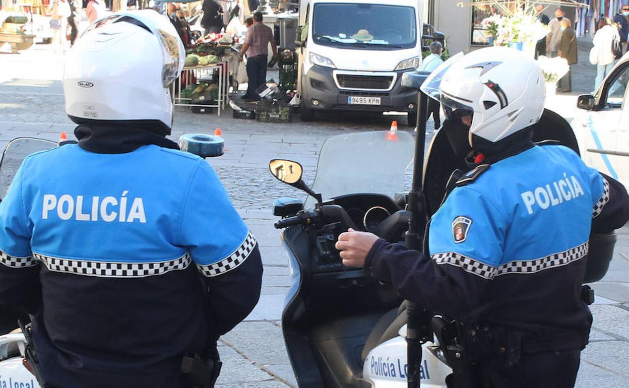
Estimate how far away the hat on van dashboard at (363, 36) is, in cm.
1432.8
